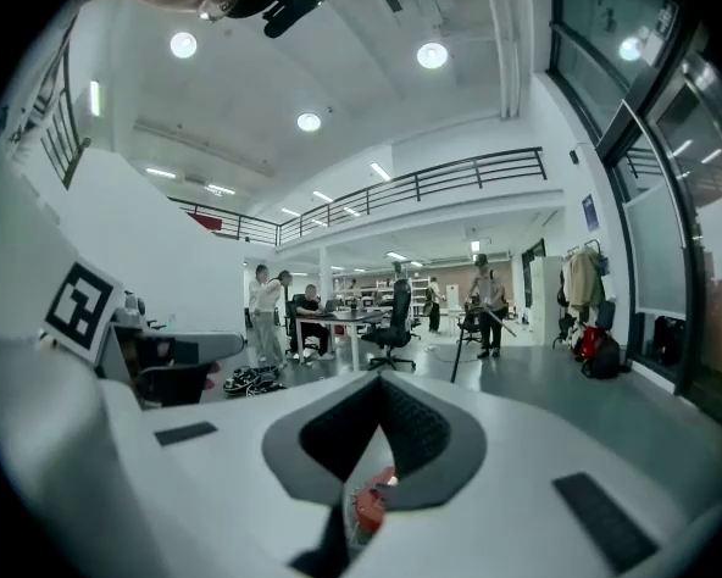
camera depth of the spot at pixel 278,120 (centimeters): 383
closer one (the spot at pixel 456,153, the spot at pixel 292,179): spot at pixel 456,153
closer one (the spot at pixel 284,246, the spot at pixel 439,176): spot at pixel 439,176
